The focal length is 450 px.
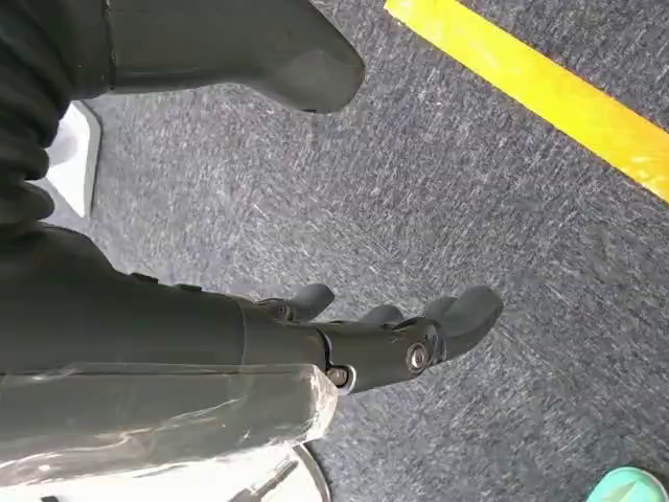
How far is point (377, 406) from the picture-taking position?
0.86 m

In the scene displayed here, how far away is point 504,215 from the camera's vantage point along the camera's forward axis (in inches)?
23.66

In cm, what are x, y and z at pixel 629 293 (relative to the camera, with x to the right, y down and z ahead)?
(36.9, 5.3, 53.0)

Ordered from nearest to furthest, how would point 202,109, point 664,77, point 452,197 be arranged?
point 664,77, point 452,197, point 202,109

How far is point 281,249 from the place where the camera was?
88.8 centimetres

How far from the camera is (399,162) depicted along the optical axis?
2.216 ft

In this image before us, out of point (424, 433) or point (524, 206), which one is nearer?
point (524, 206)

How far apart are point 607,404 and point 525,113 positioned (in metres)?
0.41

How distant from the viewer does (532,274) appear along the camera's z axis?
0.60 meters

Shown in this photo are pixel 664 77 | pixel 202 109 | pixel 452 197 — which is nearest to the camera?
pixel 664 77

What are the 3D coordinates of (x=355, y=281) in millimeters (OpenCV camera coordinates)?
(40, 55, 801)

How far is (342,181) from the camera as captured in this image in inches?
29.55

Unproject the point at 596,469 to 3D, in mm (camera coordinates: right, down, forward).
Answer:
(383, 320, 622)

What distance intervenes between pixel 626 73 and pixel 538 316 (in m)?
0.32

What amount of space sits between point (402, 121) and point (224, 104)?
38.1 cm

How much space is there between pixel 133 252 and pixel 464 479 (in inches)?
38.16

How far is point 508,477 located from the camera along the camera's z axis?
0.72 meters

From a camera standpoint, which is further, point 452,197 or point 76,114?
point 76,114

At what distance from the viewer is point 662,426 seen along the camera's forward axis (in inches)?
21.71

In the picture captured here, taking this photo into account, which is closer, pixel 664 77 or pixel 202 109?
pixel 664 77

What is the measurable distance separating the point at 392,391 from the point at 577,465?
323mm

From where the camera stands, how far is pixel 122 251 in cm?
127.0

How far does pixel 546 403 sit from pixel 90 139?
1.17 m
